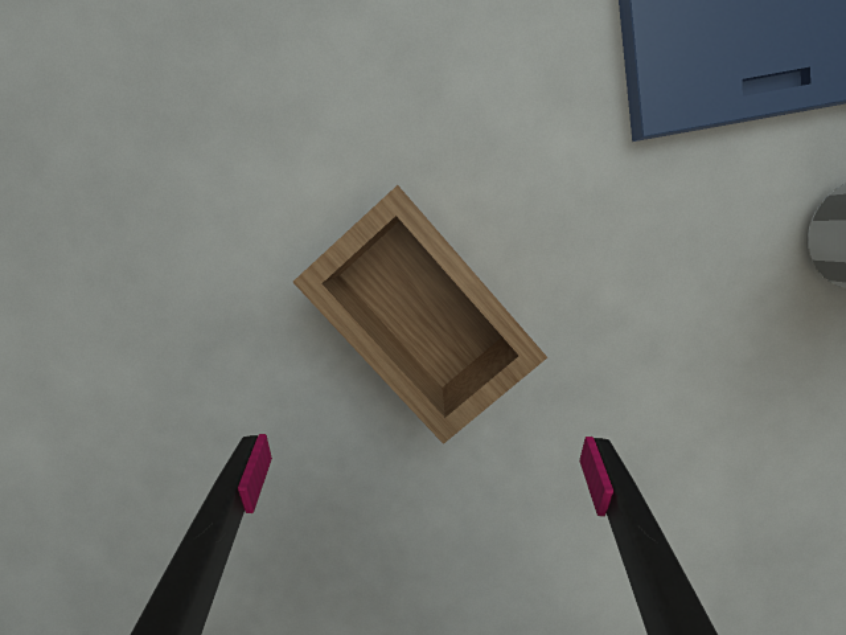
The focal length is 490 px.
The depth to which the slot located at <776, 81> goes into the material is 6 mm.
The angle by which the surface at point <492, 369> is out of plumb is 1°.
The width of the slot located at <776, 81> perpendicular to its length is 7 mm.
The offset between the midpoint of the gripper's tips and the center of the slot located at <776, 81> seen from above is 195 mm.
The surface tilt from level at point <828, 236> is 90°.
